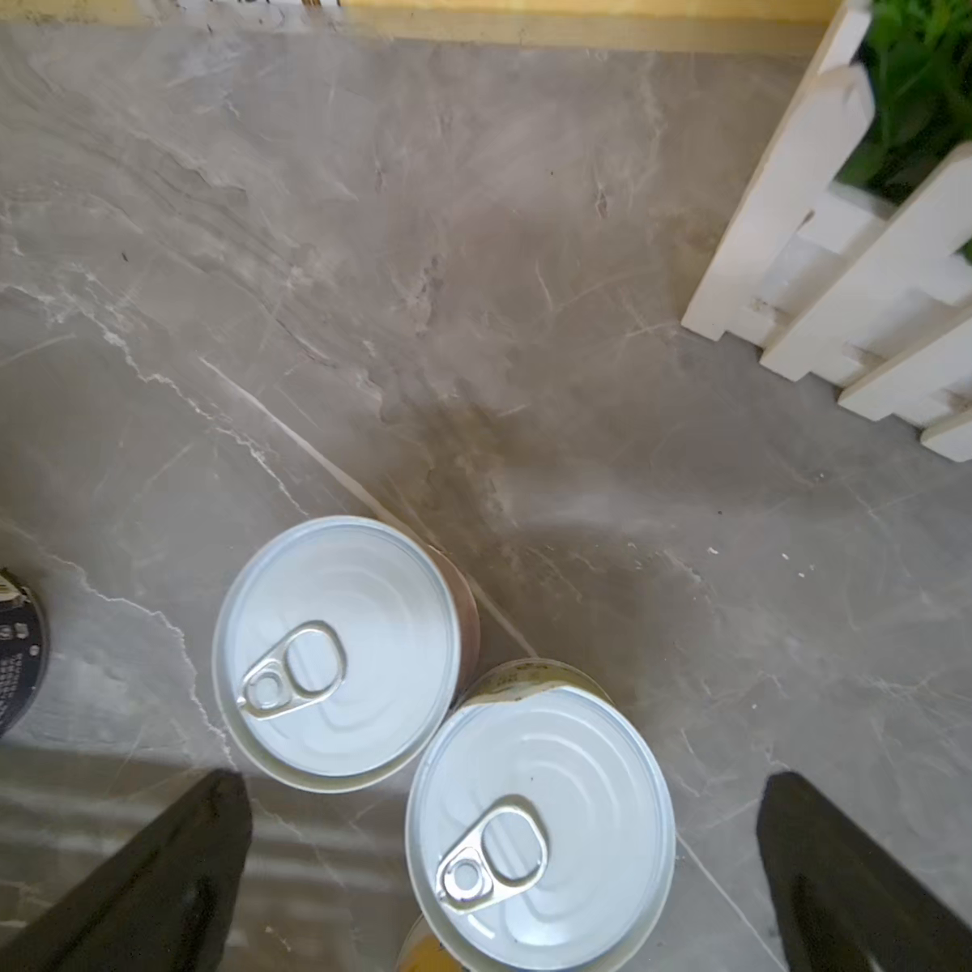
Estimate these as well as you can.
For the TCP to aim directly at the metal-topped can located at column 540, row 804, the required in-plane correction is 1.2 cm right and 5.9 cm down.
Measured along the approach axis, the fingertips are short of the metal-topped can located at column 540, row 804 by 4.1 cm.
